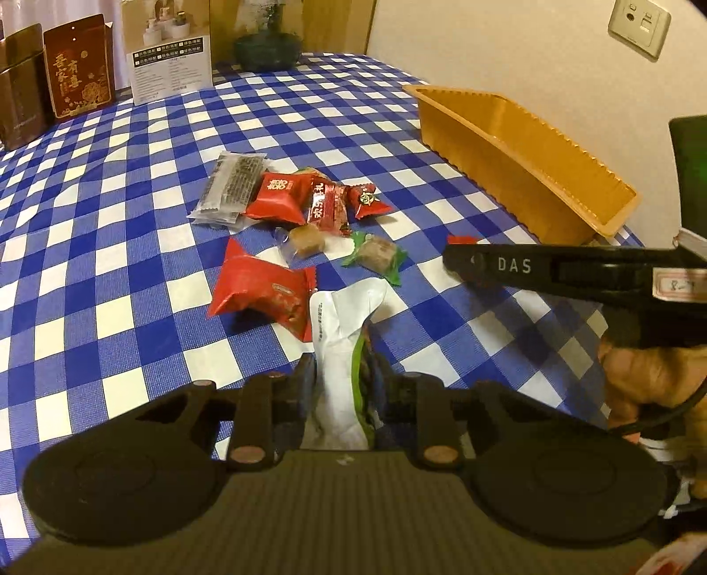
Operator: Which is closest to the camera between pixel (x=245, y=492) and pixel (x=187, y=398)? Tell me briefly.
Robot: Pixel (x=245, y=492), by the look of it.
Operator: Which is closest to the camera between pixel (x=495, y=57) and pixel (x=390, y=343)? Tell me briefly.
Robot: Pixel (x=390, y=343), by the look of it.
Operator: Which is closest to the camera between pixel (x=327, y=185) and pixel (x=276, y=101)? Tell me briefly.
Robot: Pixel (x=327, y=185), by the look of it.
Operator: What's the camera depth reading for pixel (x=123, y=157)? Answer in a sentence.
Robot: It's about 28.8 centimeters away.
